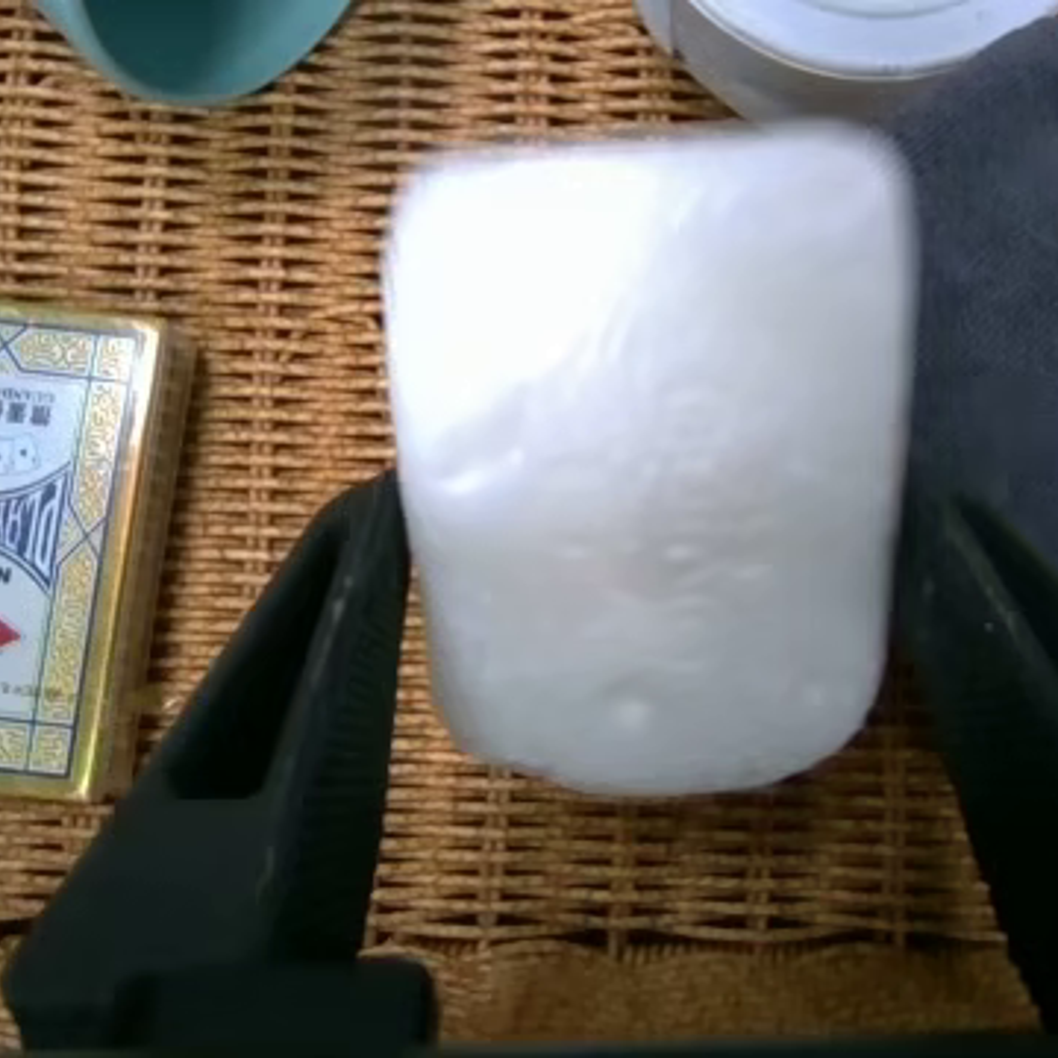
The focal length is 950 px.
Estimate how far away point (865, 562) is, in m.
0.104
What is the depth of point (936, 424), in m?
0.163
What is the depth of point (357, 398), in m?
0.211
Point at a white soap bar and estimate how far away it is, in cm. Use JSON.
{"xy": [648, 292], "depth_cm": 9.2}
